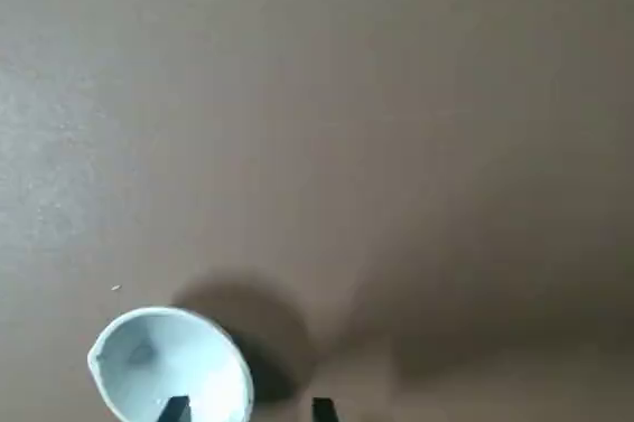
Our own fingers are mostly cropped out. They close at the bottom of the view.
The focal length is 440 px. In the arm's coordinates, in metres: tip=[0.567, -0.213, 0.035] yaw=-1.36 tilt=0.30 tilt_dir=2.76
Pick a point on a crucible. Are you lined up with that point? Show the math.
Crucible: at (171, 374)
Going straight down, the gripper lands at: (258, 402)
Error right in the image ≈ -0.042 m
Error up in the image ≈ -0.003 m
Image right, in the arm's axes = (cos(yaw), sin(yaw)) = (cos(-1.36), sin(-1.36)) = (0.209, -0.978)
Image up, in the arm's axes = (-sin(yaw), cos(yaw)) = (0.978, 0.209)
Move = error right · image right + error up · image up = -0.042 · (0.209, -0.978) + (-0.003) · (0.978, 0.209) = (-0.012, 0.040) m
Target = tip + move = (0.567, -0.213) + (-0.012, 0.040) = (0.555, -0.173) m
Distance to move = √((-0.012)² + 0.040²) = 0.042 m
Lined up (within 0.02 m)? 0.042 ≥ 0.02, so no
